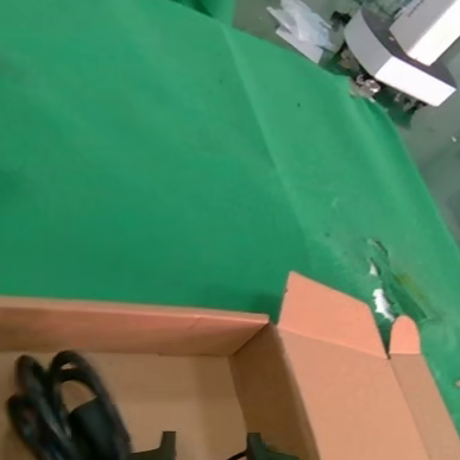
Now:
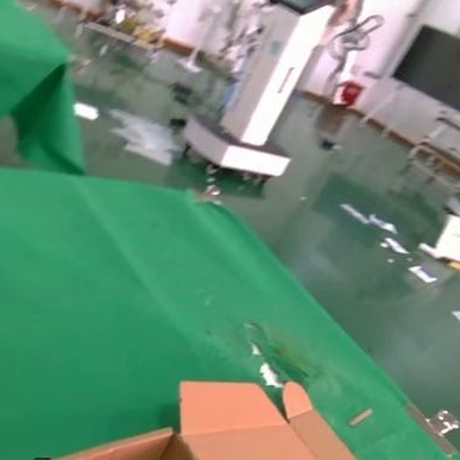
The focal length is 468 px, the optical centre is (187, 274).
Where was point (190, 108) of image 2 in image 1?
[360, 4]
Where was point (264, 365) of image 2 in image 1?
[378, 289]
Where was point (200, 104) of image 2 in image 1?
[372, 1]
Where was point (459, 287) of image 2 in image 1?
out of view
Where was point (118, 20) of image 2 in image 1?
out of view
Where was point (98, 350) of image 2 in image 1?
[205, 213]
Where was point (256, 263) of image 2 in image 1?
[399, 179]
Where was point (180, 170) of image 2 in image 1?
[326, 72]
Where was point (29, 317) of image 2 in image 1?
[142, 156]
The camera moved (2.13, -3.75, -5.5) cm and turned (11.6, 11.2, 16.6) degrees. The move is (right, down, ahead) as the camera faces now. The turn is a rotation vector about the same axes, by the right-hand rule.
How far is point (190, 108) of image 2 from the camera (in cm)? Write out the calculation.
Same point in image 1: (360, 4)
Lens distortion: small
Without the rotation = (360, 4) rotated by (-11.6, -11.2, -16.6) degrees = (192, 104)
Disparity in y = 104 - 108 = -4 px, too small to triangulate
Depth by eye ≈ 421.5 cm
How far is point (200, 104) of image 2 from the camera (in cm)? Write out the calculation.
Same point in image 1: (372, 1)
Lens distortion: small
Without the rotation = (372, 1) rotated by (-11.6, -11.2, -16.6) degrees = (201, 100)
Disparity in y = 100 - 104 = -4 px, too small to triangulate
Depth by eye ≈ 447.6 cm
